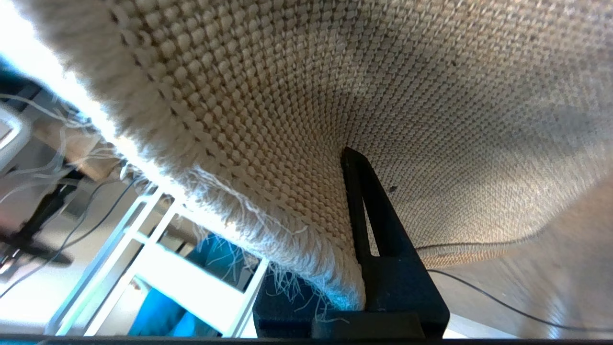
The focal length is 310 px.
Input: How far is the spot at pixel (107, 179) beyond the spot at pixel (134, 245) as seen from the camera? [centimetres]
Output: 28.3 cm
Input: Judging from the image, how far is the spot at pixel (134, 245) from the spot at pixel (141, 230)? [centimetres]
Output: 5.4 cm
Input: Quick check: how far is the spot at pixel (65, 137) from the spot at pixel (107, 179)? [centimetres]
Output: 29.6 cm
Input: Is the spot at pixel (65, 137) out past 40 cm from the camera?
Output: yep
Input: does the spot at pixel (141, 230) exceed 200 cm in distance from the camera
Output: nope
